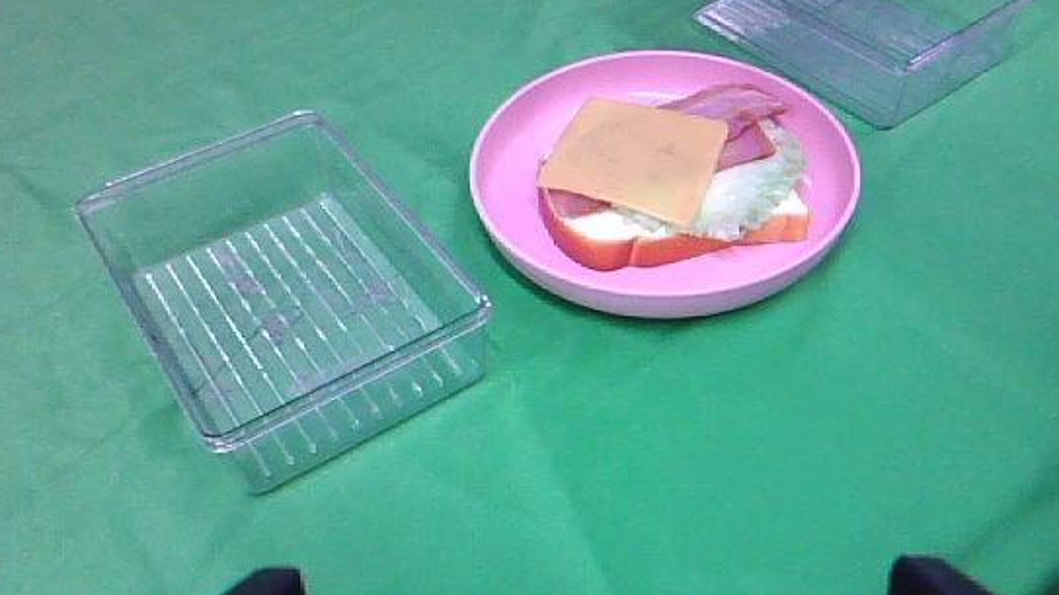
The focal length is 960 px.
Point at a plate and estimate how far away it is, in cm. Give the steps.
Location: (720, 281)
Opposite edges: (470, 184), (859, 184)
Apparent size = 859 - 470 = 389 px
Physical size ~ 20.7 cm
Depth = focal length * physical size / apparent size = 960 * 20.7 / 389 = 51.1 cm
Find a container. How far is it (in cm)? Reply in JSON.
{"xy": [305, 317], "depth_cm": 49.4}
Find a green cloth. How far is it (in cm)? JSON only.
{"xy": [593, 584], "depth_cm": 39.5}
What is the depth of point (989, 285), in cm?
50.2
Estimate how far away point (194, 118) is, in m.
0.612
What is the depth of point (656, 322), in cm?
48.9
